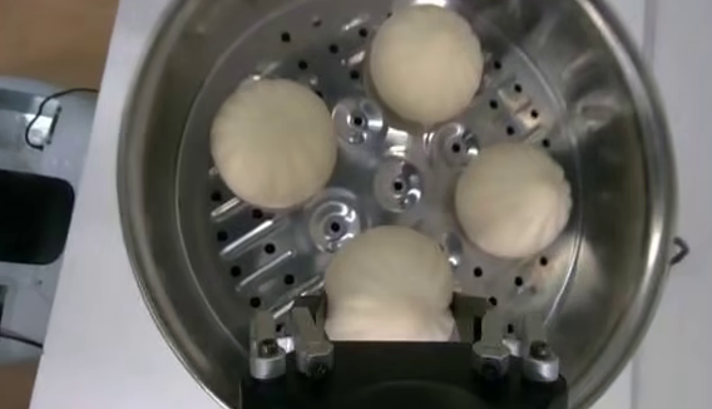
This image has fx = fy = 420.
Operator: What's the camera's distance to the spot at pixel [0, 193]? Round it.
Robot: It's 0.75 meters away.
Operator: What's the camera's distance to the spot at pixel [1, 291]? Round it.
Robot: It's 0.82 meters away.
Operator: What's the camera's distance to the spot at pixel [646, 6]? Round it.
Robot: It's 0.49 meters away.
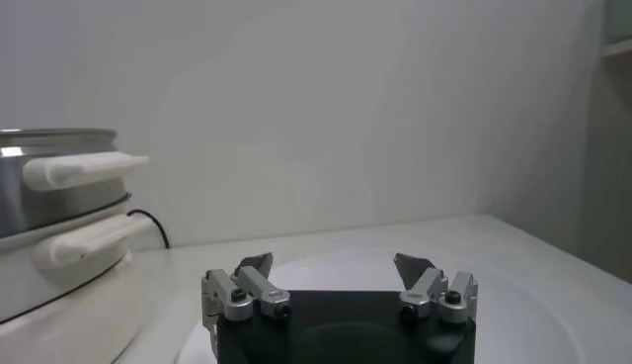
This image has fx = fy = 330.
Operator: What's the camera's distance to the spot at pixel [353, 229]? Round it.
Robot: It's 0.61 meters away.
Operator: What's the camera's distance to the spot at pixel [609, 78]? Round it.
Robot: It's 0.59 meters away.
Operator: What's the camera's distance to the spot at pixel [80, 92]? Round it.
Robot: It's 0.59 meters away.
